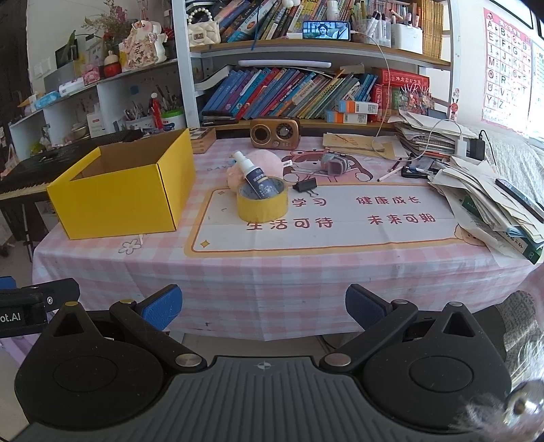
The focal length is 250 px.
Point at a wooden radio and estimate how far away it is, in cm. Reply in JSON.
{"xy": [275, 133], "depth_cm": 65.4}
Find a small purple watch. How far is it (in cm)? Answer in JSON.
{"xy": [335, 163], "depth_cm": 51.4}
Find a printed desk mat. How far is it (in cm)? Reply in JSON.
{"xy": [340, 221], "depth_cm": 39.4}
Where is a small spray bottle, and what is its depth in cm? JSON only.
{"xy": [253, 175], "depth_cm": 40.6}
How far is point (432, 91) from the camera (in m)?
0.741
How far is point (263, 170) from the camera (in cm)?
44.7
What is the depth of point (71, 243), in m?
0.380
